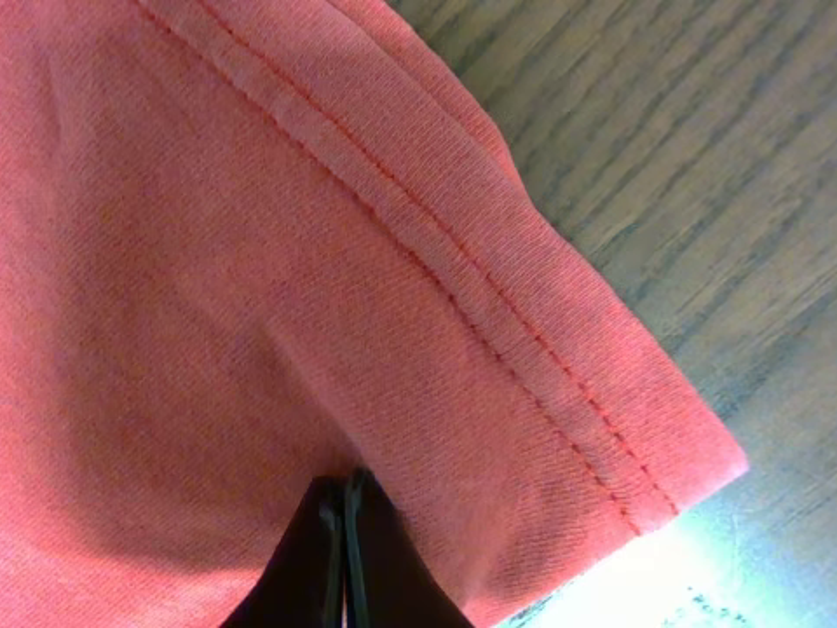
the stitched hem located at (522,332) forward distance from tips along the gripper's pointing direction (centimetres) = 0.6
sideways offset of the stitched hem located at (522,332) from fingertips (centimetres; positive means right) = 2.8
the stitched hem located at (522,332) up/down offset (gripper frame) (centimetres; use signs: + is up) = 3.2
